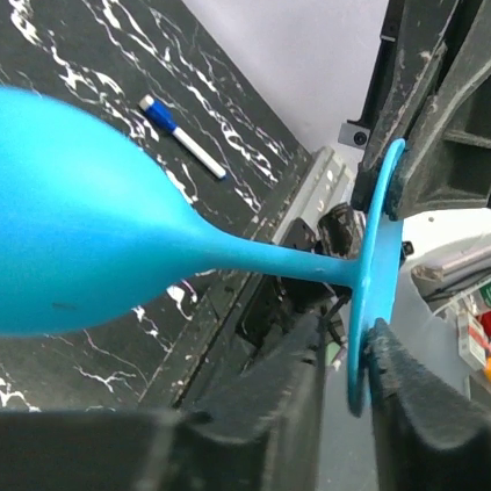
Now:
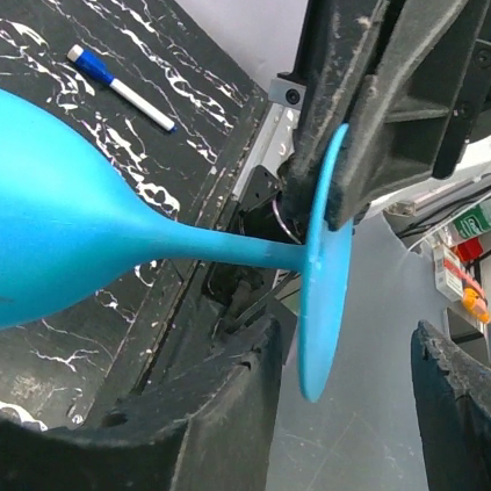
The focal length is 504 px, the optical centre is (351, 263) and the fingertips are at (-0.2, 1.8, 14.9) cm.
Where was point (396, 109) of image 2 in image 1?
[454, 131]
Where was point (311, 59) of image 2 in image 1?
[378, 101]
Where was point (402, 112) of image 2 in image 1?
[459, 134]
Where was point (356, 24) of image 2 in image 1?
[419, 58]
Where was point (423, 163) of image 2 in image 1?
[478, 193]
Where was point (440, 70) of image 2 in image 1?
out of view
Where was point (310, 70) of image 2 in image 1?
[379, 114]
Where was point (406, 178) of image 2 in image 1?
[463, 199]
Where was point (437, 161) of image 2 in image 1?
out of view
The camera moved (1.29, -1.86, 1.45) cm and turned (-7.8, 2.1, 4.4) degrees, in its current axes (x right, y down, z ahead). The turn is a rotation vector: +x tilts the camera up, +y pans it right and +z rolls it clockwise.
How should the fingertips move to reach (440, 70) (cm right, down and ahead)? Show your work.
Match in image 1: out of view, so can't triangulate
Depth by eye: about 16.6 cm
Right of the camera = (x - centre x) * depth / focal length = (440 - 351) * 16.6 / 504 = 2.9 cm
Down from the camera = (y - centre y) * depth / focal length = (70 - 263) * 16.6 / 504 = -6.4 cm
From the fingertips = (right, down, depth) - fingertips = (2.9, -6.4, 16.6) - (-0.2, 1.8, 14.9) = (3.1, -8.2, 1.7) cm
If I closed now, would that point be between the fingertips? no
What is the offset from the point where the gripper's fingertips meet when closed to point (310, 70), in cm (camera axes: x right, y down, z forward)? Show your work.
Match in image 1: (379, 114)
Lens distortion: small
With the camera's turn undone = (379, 114) rotated by (7.8, -2.1, -4.4) degrees = (347, 35)
Parallax in x = 347 - 310 = 37 px
Pixels from centre = 347 - 351 = -4 px
Depth = (focal length * move right - pixels from centre * move ahead) / parallax = (504 * 1.29 - (-4) * 1.45) / 37 = (650.16 - (-5.8)) / 37 = 655.96 / 37 = 17.7 cm
Right of the camera = (x - centre x) * depth / focal length = (310 - 351) * 17.7 / 504 = -1.4 cm
Down from the camera = (y - centre y) * depth / focal length = (70 - 263) * 17.7 / 504 = -6.8 cm
From the fingertips = (right, down, depth) - fingertips = (-1.4, -6.8, 17.7) - (-0.2, 1.8, 14.9) = (-1.2, -8.6, 2.8) cm
If I closed now, would that point be between the fingertips? no
